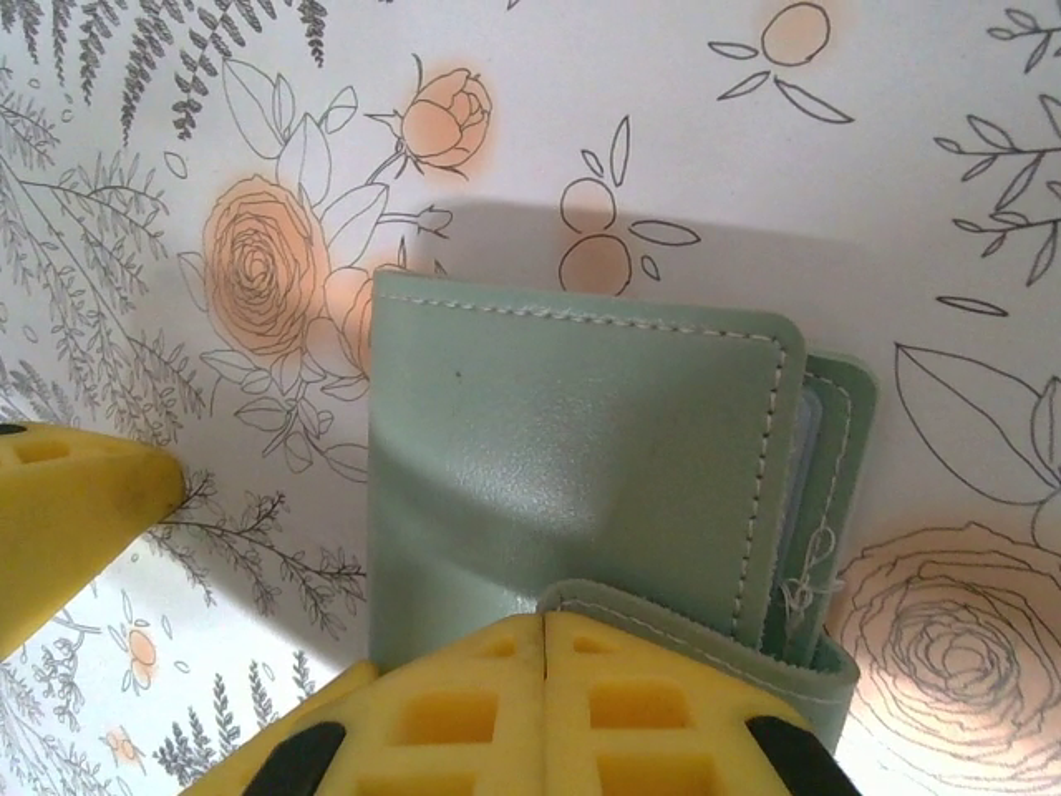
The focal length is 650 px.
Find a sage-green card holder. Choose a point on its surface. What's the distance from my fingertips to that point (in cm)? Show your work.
Where the fingertips would meet: pixel (543, 644), depth ≈ 9.3 cm
Sage-green card holder: pixel (657, 456), depth ≈ 8.7 cm
Ahead = object depth - fingertip depth = 8.7 - 9.3 = -0.6 cm
Right of the fingertips ≈ 1.5 cm
Down from the fingertips ≈ -2.8 cm
Straight-line distance = √(ahead² + right² + down²) = √((-0.6)² + 1.5² + (-2.8)²) = 3.2 cm
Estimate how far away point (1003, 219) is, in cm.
7.9
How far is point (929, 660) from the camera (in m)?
0.09
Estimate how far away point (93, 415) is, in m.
0.18
